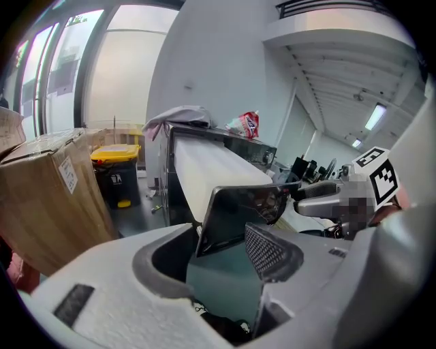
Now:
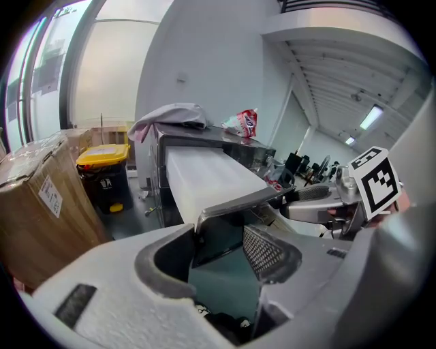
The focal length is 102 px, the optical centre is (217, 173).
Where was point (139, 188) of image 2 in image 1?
[147, 187]
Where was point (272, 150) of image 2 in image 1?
[273, 149]
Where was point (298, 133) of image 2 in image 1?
[303, 138]
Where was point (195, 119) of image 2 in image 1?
[200, 119]
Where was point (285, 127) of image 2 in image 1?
[291, 131]
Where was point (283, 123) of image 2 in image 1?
[288, 127]
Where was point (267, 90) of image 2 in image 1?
[270, 95]
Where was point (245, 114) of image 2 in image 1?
[247, 116]
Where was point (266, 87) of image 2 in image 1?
[269, 92]
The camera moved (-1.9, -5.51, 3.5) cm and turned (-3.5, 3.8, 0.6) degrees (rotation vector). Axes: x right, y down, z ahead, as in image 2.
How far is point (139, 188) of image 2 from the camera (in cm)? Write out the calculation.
Same point in image 1: (147, 187)
Lens distortion: too large to triangulate
Estimated depth ≈ 103.3 cm
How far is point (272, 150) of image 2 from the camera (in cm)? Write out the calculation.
Same point in image 1: (273, 149)
Lens distortion: too large to triangulate
Estimated depth ≈ 49.6 cm
